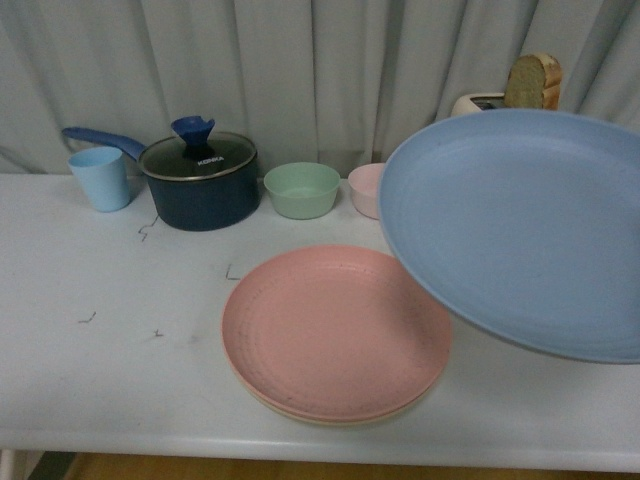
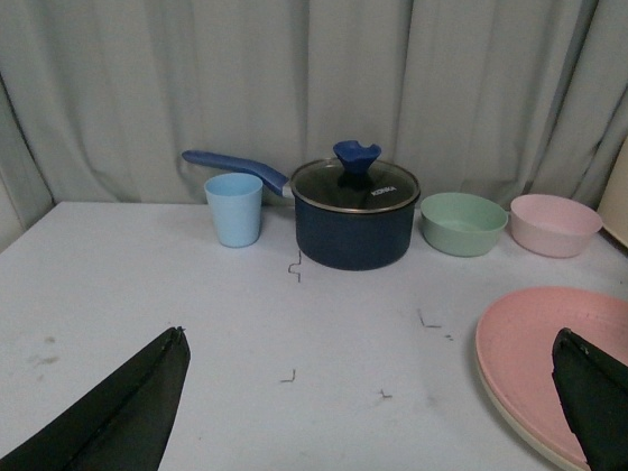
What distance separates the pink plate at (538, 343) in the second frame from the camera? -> Approx. 44.7 centimetres.
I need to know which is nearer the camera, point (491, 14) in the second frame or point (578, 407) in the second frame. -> Point (578, 407) in the second frame.
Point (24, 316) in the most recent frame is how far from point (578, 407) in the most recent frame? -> Approx. 56.0 centimetres.
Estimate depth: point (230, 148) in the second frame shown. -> Approx. 64.7 centimetres.
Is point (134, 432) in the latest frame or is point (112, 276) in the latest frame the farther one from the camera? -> Point (112, 276) in the latest frame.
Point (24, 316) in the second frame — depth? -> Approx. 49.9 centimetres.
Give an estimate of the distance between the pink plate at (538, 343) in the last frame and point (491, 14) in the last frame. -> Approx. 38.6 centimetres.
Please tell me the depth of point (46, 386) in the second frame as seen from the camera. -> Approx. 41.4 centimetres.
